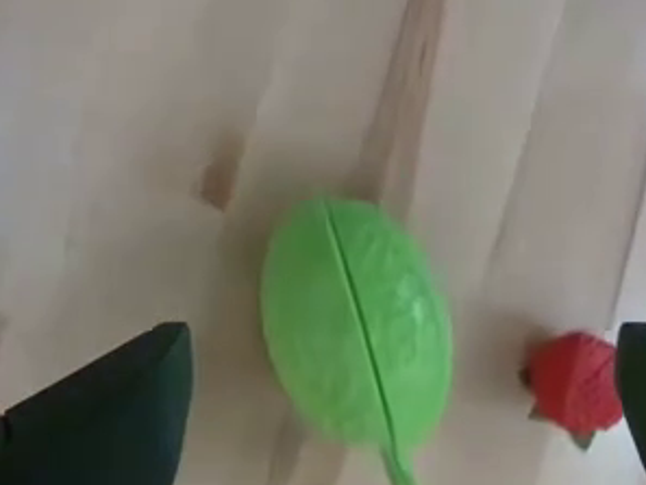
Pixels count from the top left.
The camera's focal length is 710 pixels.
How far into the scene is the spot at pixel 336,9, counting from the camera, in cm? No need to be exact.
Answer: Approximately 21 centimetres.
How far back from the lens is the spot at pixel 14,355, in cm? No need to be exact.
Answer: Approximately 19 centimetres.
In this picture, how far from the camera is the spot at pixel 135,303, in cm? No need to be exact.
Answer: Approximately 20 centimetres.
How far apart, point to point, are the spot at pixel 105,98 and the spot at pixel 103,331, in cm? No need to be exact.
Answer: Approximately 6 centimetres.
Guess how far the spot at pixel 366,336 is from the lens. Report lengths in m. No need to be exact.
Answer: Approximately 0.17 metres.
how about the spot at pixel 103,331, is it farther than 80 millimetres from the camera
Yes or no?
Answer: Yes.
